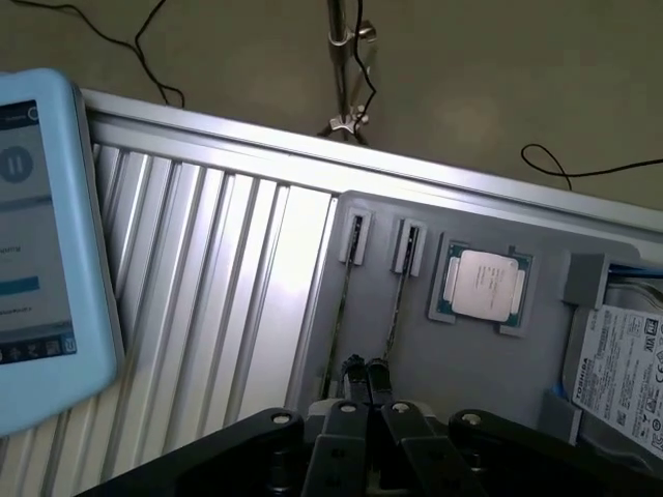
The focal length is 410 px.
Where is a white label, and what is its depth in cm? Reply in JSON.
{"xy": [624, 376], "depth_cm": 20.7}
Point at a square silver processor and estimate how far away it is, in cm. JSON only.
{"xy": [483, 285], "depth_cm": 26.1}
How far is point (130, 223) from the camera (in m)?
0.287
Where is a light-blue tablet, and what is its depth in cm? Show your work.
Pixel: (41, 250)
Opposite edges: (61, 74), (61, 411)
Apparent size = 411 - 74 = 337 px
Physical size ≈ 21.1 cm
Distance = focal length * physical size / apparent size = 410 * 21.1 / 337 = 25.7 cm
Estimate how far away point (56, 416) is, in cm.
28.8
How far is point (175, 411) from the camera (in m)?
0.285
